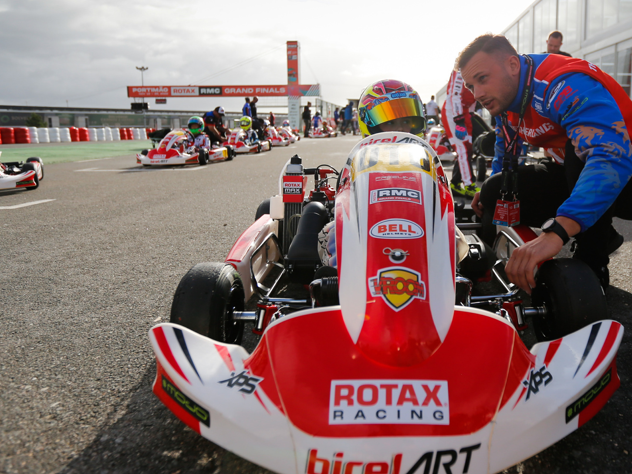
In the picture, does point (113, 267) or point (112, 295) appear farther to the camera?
point (113, 267)

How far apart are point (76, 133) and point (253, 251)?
24248mm

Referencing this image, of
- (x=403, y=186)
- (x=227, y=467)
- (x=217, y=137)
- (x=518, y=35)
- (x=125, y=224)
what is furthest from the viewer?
(x=518, y=35)

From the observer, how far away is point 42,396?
5.77ft

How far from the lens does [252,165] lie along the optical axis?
11998 millimetres

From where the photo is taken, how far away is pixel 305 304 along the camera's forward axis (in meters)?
1.89

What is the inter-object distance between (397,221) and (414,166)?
29 cm

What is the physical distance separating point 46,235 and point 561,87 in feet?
13.1

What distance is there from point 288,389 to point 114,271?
232 cm

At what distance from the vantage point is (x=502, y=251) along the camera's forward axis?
115 inches

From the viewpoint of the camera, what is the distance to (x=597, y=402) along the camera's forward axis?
4.44 feet

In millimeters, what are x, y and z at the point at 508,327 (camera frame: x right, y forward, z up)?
(523, 1407, -245)

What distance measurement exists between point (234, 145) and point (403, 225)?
15587 millimetres

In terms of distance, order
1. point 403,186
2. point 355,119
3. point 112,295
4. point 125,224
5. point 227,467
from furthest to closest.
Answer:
point 355,119
point 125,224
point 112,295
point 403,186
point 227,467

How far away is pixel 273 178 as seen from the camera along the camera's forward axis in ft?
29.2

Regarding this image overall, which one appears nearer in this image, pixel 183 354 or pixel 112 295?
pixel 183 354

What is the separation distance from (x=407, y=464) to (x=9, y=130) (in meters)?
22.3

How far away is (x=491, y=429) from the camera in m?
1.18

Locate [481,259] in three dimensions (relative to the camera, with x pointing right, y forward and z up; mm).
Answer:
(713, 2222, -96)

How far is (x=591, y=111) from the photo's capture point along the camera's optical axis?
2005 mm

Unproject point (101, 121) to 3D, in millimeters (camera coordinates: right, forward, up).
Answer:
(-11263, 27507, 6060)

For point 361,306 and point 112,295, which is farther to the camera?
point 112,295

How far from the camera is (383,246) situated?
59.9 inches
